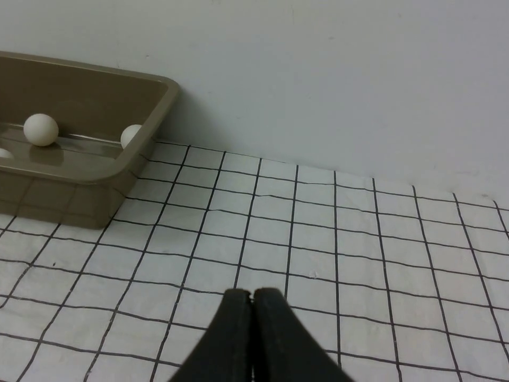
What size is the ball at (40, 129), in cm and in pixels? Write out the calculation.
Physical size ≈ 3.9 cm
Edge pixels: (40, 113), (40, 146)
Apparent size = 146 - 113 = 33 px
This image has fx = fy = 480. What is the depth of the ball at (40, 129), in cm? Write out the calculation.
Distance from the camera = focal length · physical size / apparent size = 480 · 3.9 / 33 = 56.7 cm
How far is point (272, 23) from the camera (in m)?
0.525
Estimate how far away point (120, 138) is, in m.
0.596
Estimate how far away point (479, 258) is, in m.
0.508
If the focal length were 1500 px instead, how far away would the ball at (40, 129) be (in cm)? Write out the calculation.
Distance from the camera = focal length · physical size / apparent size = 1500 · 3.9 / 33 = 177.3 cm
